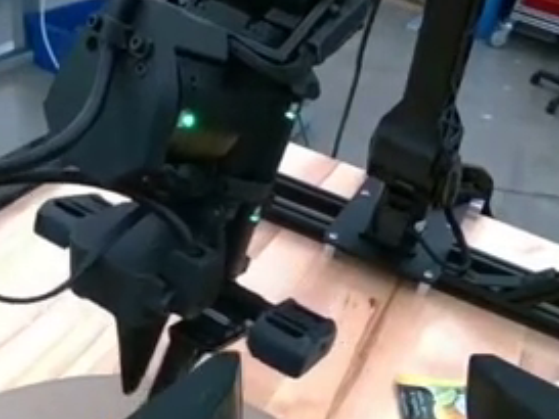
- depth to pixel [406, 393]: 56 centimetres
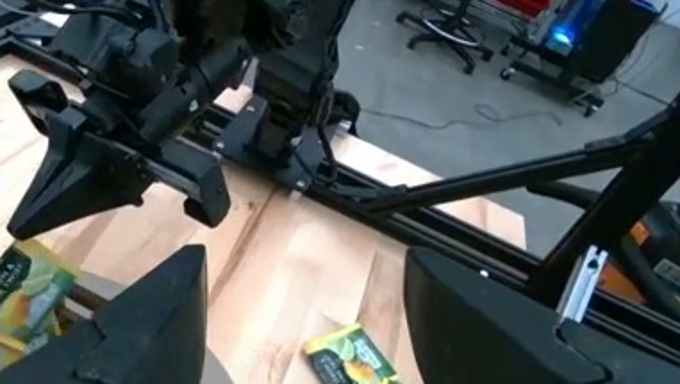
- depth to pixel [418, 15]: 412 centimetres
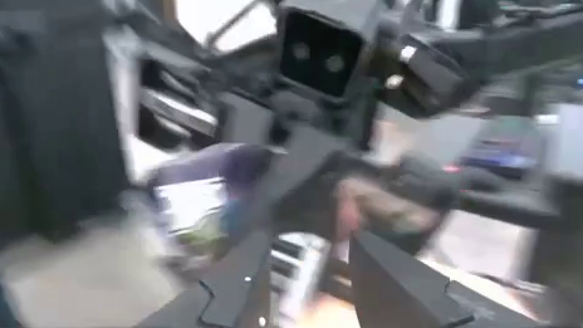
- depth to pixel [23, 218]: 204 centimetres
